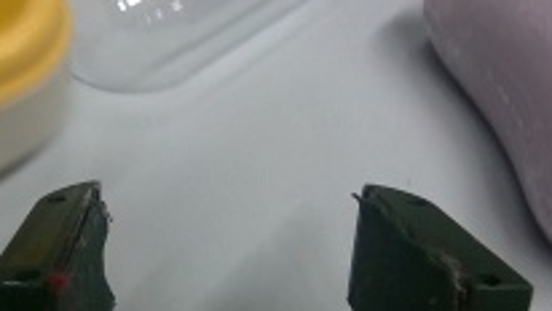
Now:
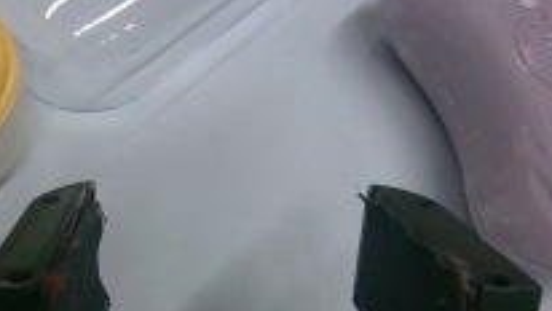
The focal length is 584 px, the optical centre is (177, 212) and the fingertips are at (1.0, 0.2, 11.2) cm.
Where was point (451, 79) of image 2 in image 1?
[507, 74]
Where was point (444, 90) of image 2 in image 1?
[498, 87]
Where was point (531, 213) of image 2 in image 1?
out of view
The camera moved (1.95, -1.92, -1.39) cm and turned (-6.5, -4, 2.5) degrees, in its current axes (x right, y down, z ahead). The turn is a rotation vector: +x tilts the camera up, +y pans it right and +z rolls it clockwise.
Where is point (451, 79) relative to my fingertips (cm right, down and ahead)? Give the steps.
Match in image 1: (507, 74)
Lens distortion: small
With the camera's turn undone = (507, 74) rotated by (6.5, 4, -2.5) degrees = (568, -23)
Parallax in x = 568 - 451 = 117 px
Pixels from centre = 568 - 177 = 391 px
Depth = (focal length * move right - pixels from centre * move ahead) / parallax = (584 * 1.95 - 391 * (-1.39)) / 117 = (1138.8 - (-543.49)) / 117 = 1682.29 / 117 = 14.4 cm
Right of the camera = (x - centre x) * depth / focal length = (451 - 177) * 14.4 / 584 = 6.8 cm
Down from the camera = (y - centre y) * depth / focal length = (79 - 212) * 14.4 / 584 = -3.3 cm
From the fingertips = (right, down, depth) - fingertips = (6.8, -3.3, 14.4) - (1.0, 0.2, 11.2) = (5.8, -3.5, 3.2) cm
If I closed now, would that point be between the fingertips? no
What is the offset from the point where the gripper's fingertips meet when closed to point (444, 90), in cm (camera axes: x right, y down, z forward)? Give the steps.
Match in image 1: (498, 87)
Lens distortion: small
With the camera's turn undone = (498, 87) rotated by (6.5, 4, -2.5) degrees = (558, -8)
Parallax in x = 558 - 444 = 114 px
Pixels from centre = 558 - 177 = 381 px
Depth = (focal length * move right - pixels from centre * move ahead) / parallax = (584 * 1.95 - 381 * (-1.39)) / 114 = (1138.8 - (-529.59)) / 114 = 1668.39 / 114 = 14.6 cm
Right of the camera = (x - centre x) * depth / focal length = (444 - 177) * 14.6 / 584 = 6.7 cm
Down from the camera = (y - centre y) * depth / focal length = (90 - 212) * 14.6 / 584 = -3.1 cm
From the fingertips = (right, down, depth) - fingertips = (6.7, -3.1, 14.6) - (1.0, 0.2, 11.2) = (5.7, -3.3, 3.4) cm
If I closed now, would that point be between the fingertips? no
